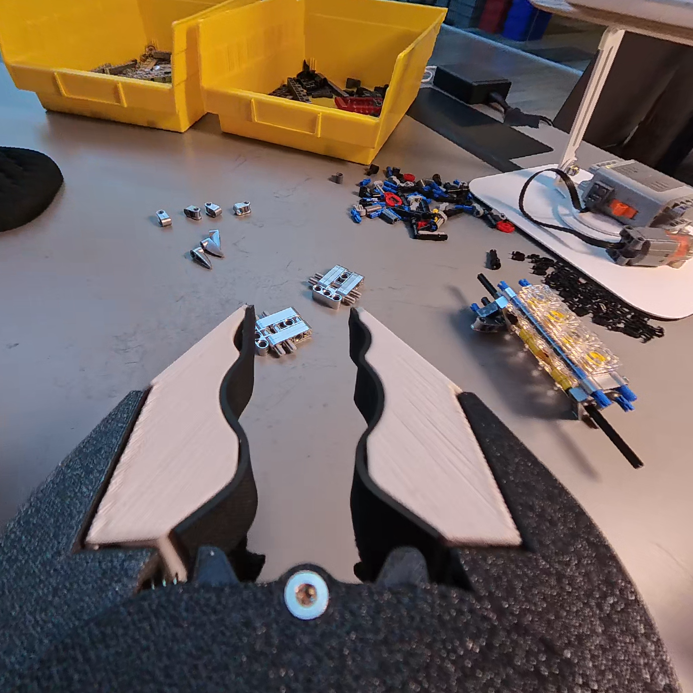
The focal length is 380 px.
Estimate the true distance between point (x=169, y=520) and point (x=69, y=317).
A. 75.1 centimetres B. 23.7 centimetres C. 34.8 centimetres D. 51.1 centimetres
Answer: B
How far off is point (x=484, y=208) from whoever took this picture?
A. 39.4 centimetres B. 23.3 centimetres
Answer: A
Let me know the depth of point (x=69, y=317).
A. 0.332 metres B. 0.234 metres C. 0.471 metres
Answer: B
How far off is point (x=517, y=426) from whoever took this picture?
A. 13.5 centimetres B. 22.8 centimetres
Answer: B
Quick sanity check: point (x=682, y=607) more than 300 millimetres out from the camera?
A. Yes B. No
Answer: B
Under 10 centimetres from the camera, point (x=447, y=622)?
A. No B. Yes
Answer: B
